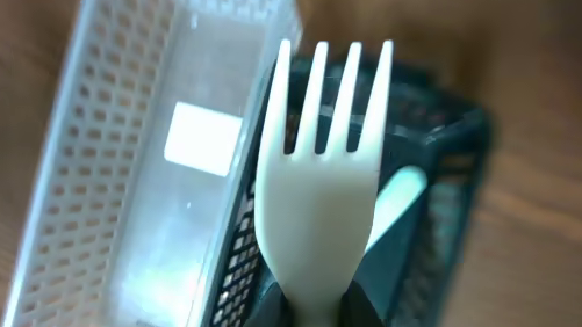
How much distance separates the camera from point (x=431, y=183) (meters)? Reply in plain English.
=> Looking through the camera, point (x=431, y=183) is about 0.257 metres away.
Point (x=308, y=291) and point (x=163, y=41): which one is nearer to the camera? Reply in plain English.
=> Between point (x=163, y=41) and point (x=308, y=291), the nearer to the camera turns out to be point (x=308, y=291).
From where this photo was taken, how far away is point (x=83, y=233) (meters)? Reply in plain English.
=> The distance from the camera to point (x=83, y=233) is 0.276 metres.
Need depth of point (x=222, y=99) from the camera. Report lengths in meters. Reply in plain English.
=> The distance between the camera and point (x=222, y=99) comes out to 0.303 metres.
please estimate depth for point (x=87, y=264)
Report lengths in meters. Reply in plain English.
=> The distance from the camera to point (x=87, y=264) is 0.293 metres.
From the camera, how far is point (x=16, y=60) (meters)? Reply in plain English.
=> The z-distance from the camera to point (x=16, y=60) is 0.342 metres.
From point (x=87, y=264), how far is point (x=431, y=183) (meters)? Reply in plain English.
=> The distance from point (x=87, y=264) to point (x=431, y=183) is 0.263 metres.
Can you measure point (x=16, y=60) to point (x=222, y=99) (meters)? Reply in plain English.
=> Point (x=222, y=99) lies at a distance from point (x=16, y=60) of about 0.193 metres.
